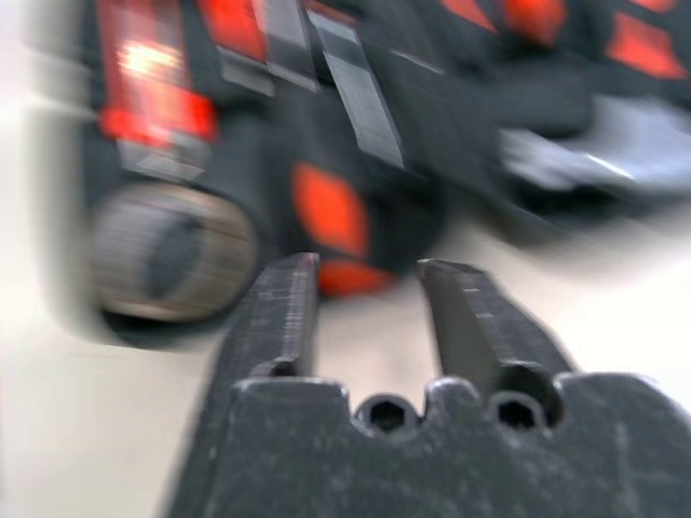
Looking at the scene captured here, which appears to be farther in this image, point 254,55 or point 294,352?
point 254,55

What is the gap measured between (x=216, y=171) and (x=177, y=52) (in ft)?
0.196

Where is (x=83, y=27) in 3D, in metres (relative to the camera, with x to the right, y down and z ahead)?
(-0.111, -0.097, 0.182)

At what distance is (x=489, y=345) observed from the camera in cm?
6.6

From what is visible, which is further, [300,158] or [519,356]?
[300,158]

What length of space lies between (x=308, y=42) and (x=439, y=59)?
5.3 cm

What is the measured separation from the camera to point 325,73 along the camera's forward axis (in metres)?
0.164

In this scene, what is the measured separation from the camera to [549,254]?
17.0 cm

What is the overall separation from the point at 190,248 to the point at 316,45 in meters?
0.096

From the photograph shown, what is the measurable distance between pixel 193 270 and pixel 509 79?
14.3 cm

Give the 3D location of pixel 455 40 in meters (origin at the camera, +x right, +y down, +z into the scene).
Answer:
(0.046, -0.087, 0.173)

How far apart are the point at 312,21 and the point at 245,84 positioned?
3.9 cm

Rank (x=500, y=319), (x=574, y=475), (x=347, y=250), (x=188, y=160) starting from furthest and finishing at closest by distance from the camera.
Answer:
1. (x=188, y=160)
2. (x=347, y=250)
3. (x=500, y=319)
4. (x=574, y=475)

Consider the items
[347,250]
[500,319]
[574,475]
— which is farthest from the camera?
[347,250]

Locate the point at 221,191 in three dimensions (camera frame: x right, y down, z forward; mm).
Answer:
(-43, -23, 155)

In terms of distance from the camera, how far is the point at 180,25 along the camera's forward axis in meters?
0.183

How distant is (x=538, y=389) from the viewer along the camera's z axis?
6.3 centimetres

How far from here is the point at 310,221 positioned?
0.138 meters

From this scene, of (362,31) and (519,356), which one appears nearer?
(519,356)

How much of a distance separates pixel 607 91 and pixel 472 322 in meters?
0.145

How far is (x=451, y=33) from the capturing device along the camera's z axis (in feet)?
0.570

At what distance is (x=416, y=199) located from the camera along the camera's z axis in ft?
0.494

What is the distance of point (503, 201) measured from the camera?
15.1 centimetres
